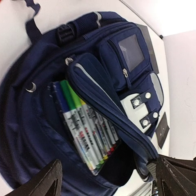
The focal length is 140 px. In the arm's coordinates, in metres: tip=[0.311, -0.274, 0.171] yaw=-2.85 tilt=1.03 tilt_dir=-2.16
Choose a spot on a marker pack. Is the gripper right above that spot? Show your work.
Marker pack: at (86, 130)
Where the gripper would land: (47, 143)
Error right in the picture: about 0.054 m
Error up in the picture: about 0.014 m
Picture right, in the arm's axes = (cos(yaw), sin(yaw)) = (cos(-2.85), sin(-2.85)) = (-0.958, -0.287)
Picture up, in the arm's axes = (-sin(yaw), cos(yaw)) = (0.287, -0.958)
Move = error right * picture right + error up * picture up = 0.054 * (-0.958, -0.287) + 0.014 * (0.287, -0.958) = (-0.048, -0.029) m
New position = tip + move = (0.311, -0.274) + (-0.048, -0.029) = (0.263, -0.303) m
Distance to move = sqrt((-0.048)^2 + (-0.029)^2) = 0.056 m
Lined up (within 0.02 m)? 0.056 >= 0.02, so no
